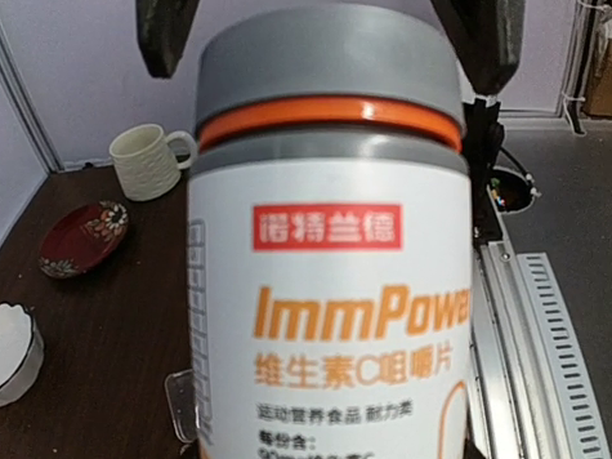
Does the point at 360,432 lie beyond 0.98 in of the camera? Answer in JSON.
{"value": true}
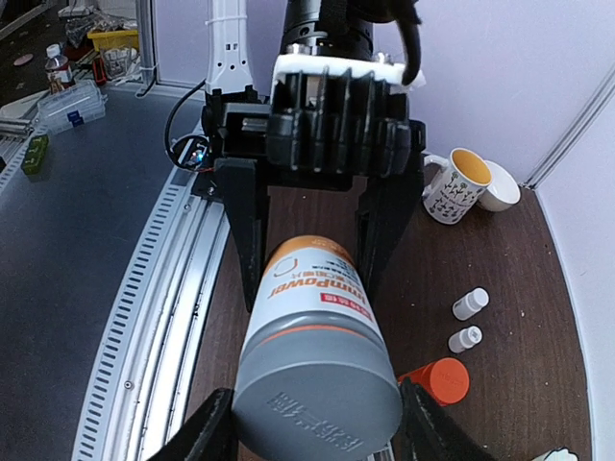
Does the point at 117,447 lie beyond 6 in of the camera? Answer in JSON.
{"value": true}
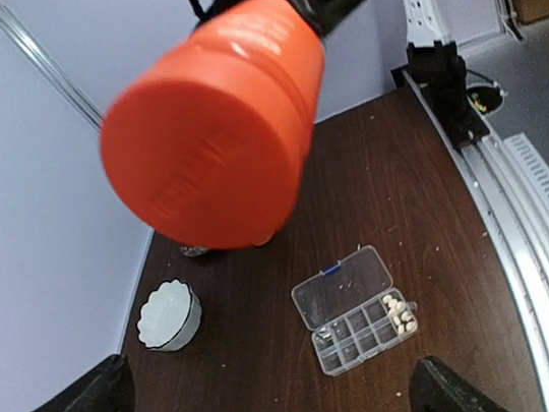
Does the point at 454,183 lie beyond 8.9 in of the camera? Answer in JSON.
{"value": true}
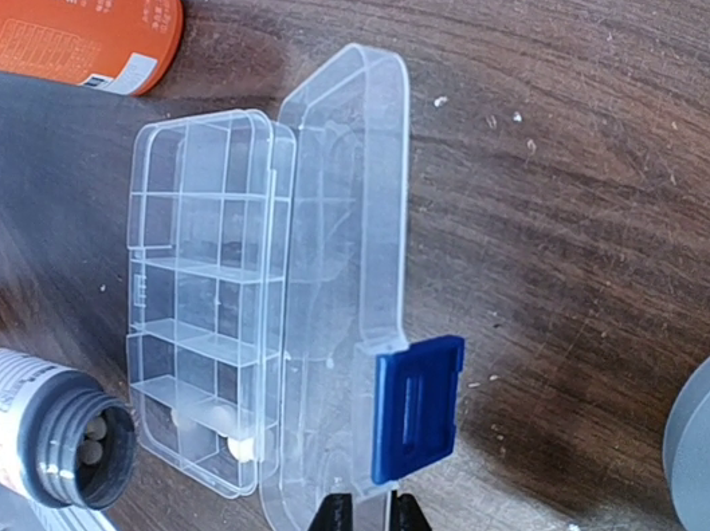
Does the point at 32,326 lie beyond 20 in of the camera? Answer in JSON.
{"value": false}
